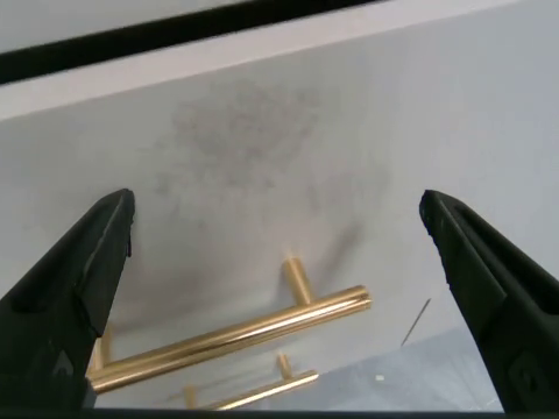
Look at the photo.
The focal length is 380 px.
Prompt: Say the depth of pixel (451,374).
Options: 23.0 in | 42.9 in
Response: 23.0 in

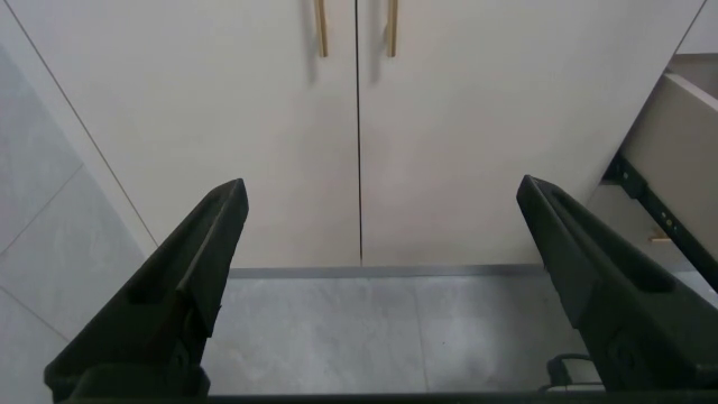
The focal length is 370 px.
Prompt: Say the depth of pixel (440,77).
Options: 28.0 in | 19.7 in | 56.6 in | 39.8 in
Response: 19.7 in

